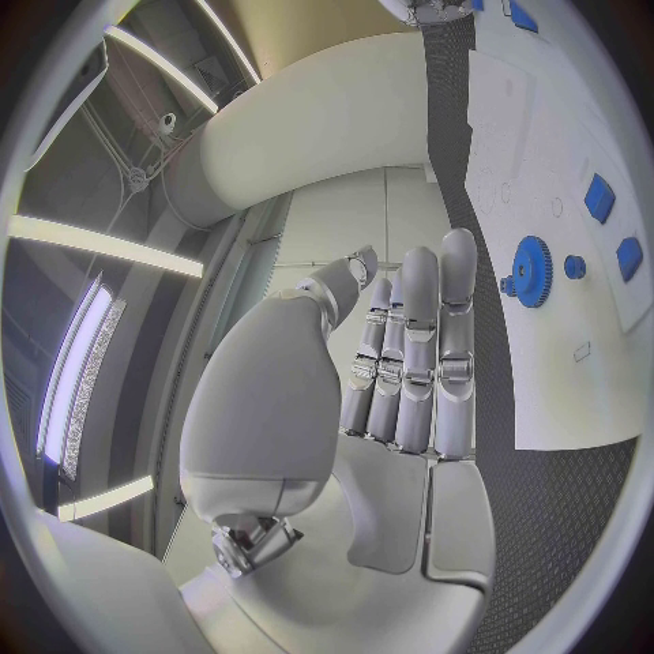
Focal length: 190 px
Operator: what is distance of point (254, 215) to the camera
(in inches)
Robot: 72.3
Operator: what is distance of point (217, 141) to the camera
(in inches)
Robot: 36.7
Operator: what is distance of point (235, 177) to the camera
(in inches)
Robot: 46.5
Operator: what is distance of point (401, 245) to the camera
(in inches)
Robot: 43.2
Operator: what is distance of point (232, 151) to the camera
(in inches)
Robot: 39.9
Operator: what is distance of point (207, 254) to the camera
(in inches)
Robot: 56.5
